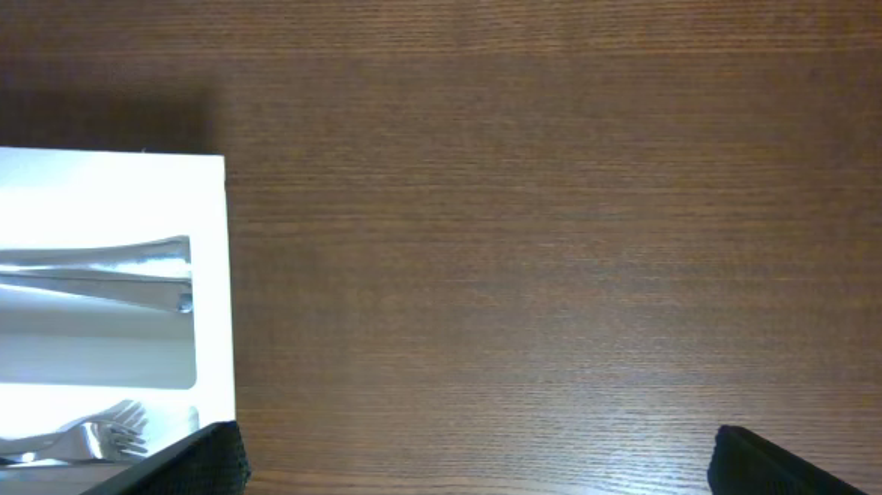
### What's the horizontal offset of the fork seen at column 97, row 441 from the tool tip in this view (centimetres)?
Left 22.5 centimetres.

### How much further along its pointing direction must the tool tip go to reach the level of the fork seen at column 97, row 441 (centimetres)?
About 14.6 centimetres.

